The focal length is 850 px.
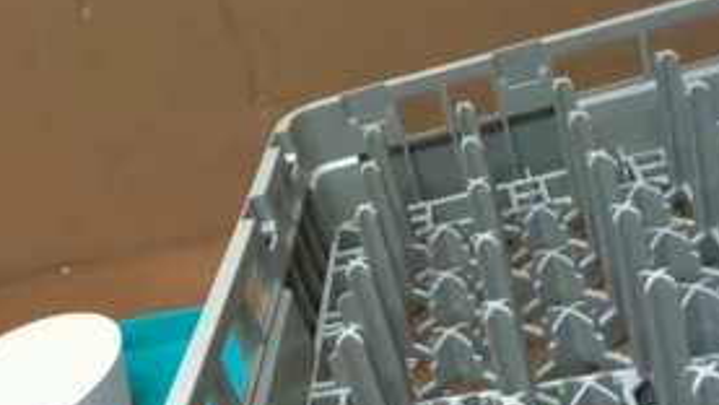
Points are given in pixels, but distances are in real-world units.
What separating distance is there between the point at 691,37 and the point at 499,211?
147 mm

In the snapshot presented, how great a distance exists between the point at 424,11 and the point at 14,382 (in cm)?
35.6

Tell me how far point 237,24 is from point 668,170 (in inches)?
11.60

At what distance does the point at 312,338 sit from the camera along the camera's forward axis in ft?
1.501

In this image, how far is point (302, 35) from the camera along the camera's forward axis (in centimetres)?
59.8

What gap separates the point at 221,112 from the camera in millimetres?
628

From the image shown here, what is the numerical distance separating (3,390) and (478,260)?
0.899 feet

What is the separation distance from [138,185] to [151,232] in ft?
0.139

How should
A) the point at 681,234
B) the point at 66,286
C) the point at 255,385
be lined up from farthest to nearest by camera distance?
1. the point at 66,286
2. the point at 681,234
3. the point at 255,385

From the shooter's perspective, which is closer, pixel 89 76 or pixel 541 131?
pixel 541 131

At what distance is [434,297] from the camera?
44.5 centimetres

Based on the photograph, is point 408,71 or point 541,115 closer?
point 541,115

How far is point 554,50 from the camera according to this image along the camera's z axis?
52.8 centimetres

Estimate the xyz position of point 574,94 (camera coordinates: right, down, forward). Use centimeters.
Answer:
(12.3, -6.3, 52.4)

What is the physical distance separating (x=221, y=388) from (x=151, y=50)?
0.362 m

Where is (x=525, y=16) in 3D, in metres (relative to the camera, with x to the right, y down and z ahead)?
(0.105, -0.121, 0.580)

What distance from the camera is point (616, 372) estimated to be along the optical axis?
372 millimetres

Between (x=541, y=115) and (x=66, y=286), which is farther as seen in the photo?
(x=66, y=286)

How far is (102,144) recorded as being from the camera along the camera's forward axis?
0.648 metres

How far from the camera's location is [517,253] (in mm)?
487

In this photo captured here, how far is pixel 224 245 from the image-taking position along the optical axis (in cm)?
64.9

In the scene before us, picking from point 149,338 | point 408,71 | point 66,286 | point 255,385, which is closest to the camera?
point 255,385

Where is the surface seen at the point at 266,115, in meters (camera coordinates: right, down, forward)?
(-0.071, -0.064, 0.625)
